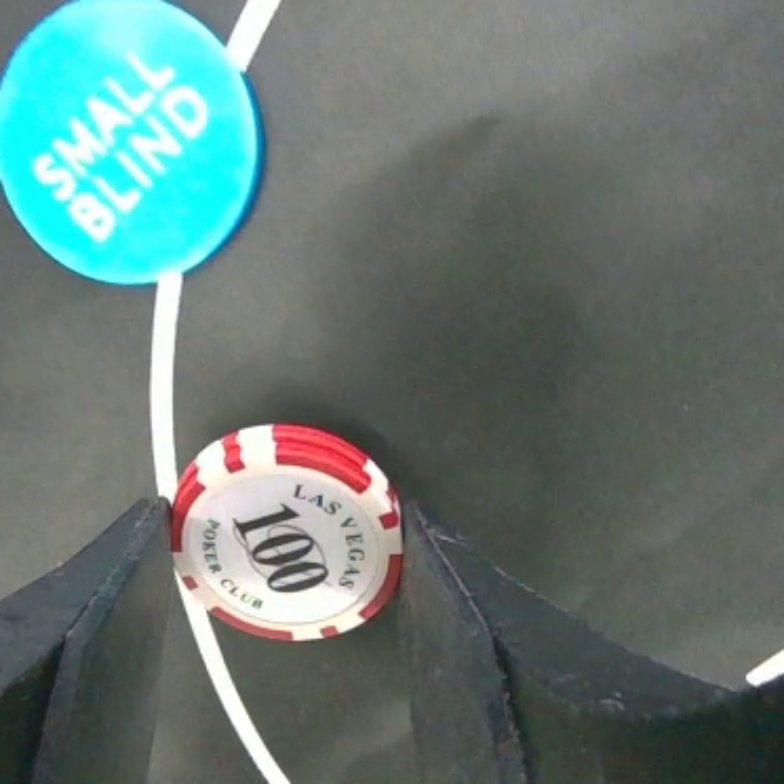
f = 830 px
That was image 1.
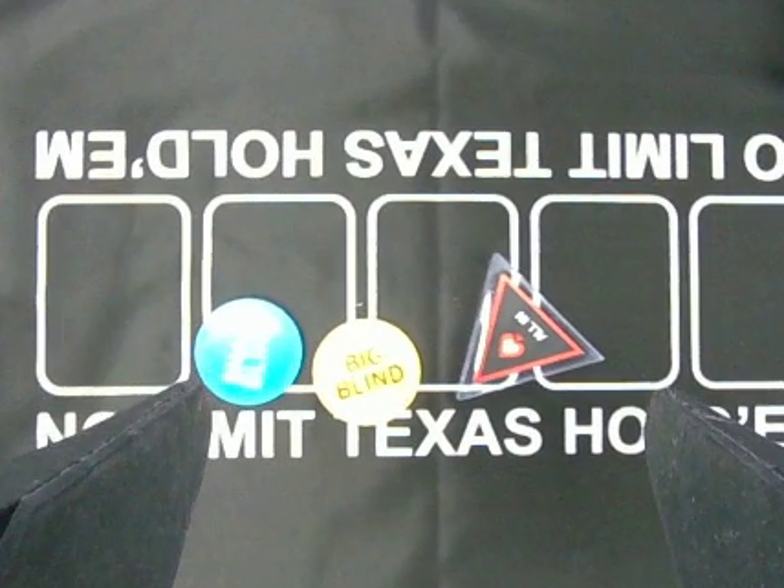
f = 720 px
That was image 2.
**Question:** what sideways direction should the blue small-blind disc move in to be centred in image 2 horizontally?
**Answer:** right

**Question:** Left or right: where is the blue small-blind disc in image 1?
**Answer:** left

